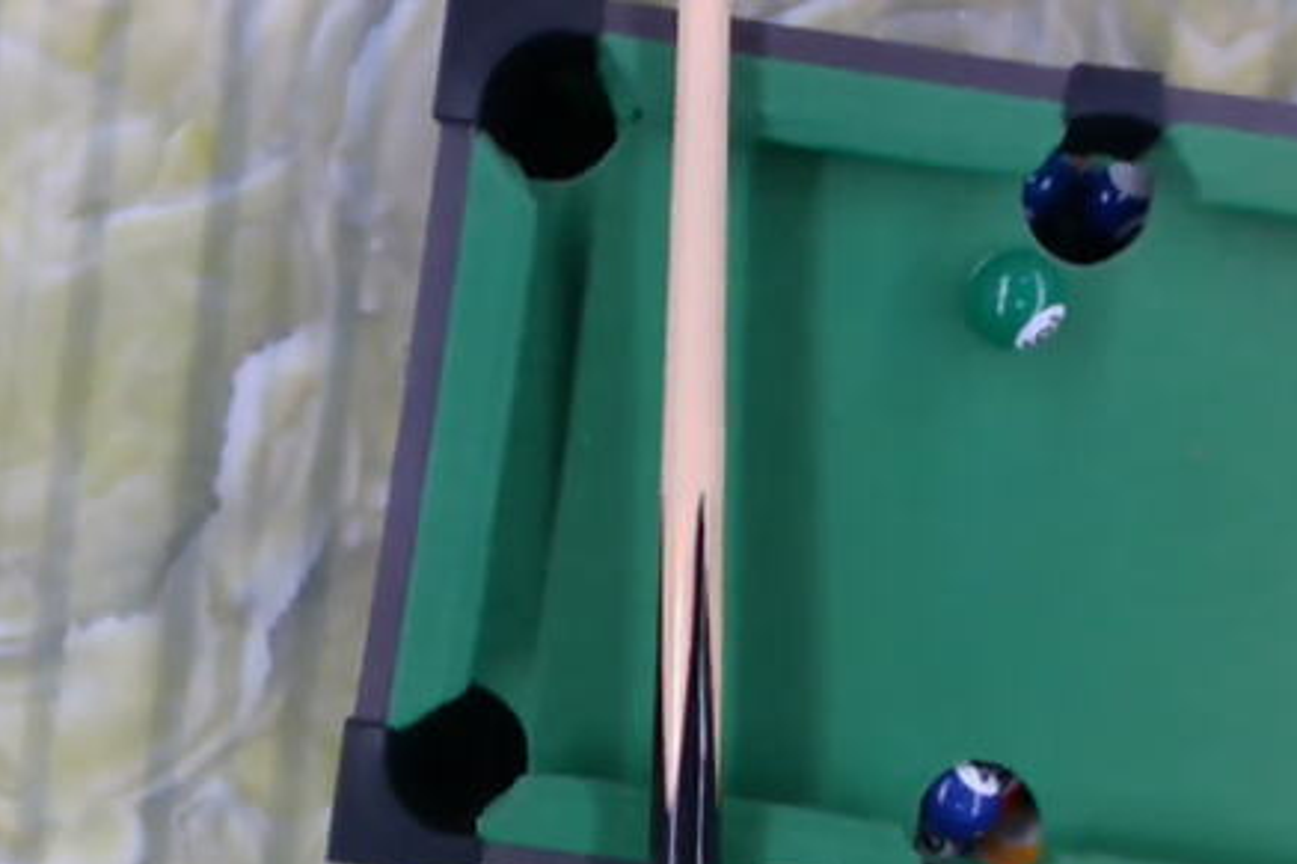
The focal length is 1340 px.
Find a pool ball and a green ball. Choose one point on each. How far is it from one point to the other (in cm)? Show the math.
Pool ball: pixel (963, 797), depth: about 37.8 cm
Green ball: pixel (1016, 286), depth: about 34.6 cm
Difference across the image: about 13.8 cm
Depth difference = 37.8 - 34.6 = 3.2 cm
Distance = sqrt(difference across the image^2 + depth difference^2) = sqrt(13.8^2 + 3.2^2) = 14.2 cm
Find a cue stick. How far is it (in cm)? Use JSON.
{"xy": [687, 850], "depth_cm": 34.4}
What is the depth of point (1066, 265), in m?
0.366
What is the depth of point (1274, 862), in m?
0.376
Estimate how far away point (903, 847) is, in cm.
36.2
